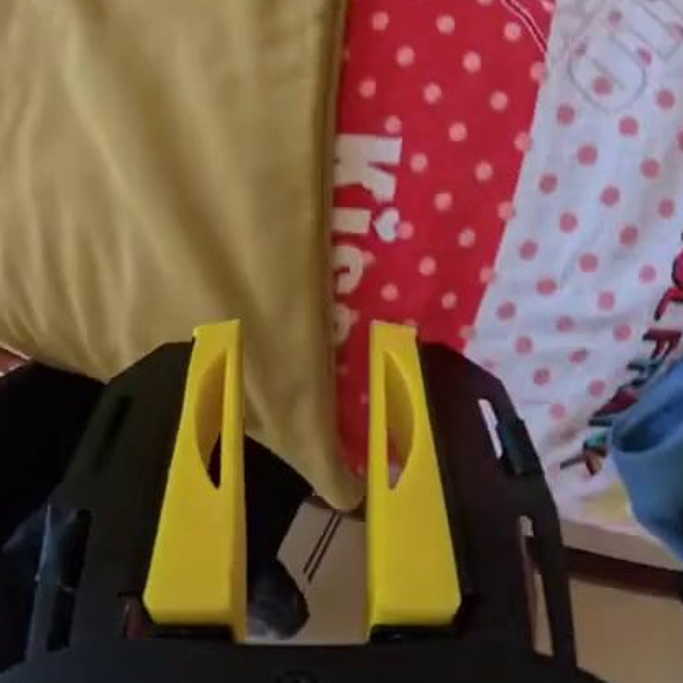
What is the depth value of point (243,174) in millimeters?
196

Checking: how far is point (678,233) from my camera right now in millimeters?
165

Can you tell how far point (368,151) is from the camera in millimeters?
186

